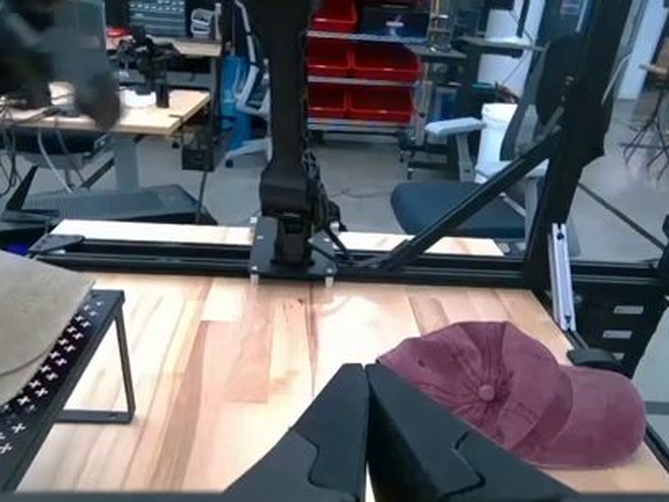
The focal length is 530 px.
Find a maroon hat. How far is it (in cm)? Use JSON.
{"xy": [561, 414], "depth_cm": 49.3}
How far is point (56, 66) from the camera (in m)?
0.258
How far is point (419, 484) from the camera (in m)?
0.067
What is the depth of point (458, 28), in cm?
376.9
